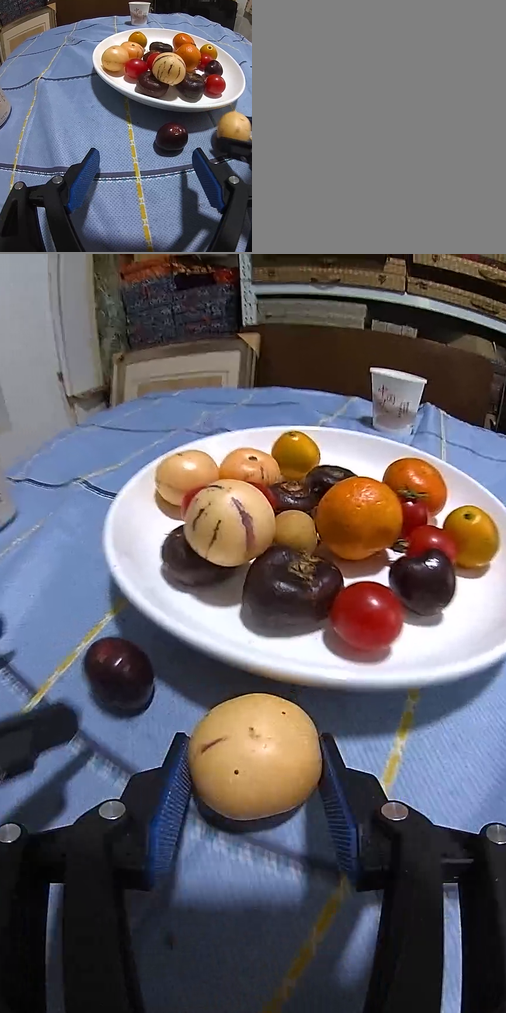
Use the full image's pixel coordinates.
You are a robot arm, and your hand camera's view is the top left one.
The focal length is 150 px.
The striped yellow melon at x=168, y=68 has a width of 40 millimeters.
The dark red plum at x=171, y=136 lies at roughly 133 millimeters from the camera.
The white plate at x=235, y=70 lies at roughly 221 millimeters from the camera.
To grasp the dark red plum at x=171, y=136, the gripper must open about 31 millimeters.
From the viewpoint of this photo, the striped yellow melon at x=168, y=68 is 155 millimeters away.
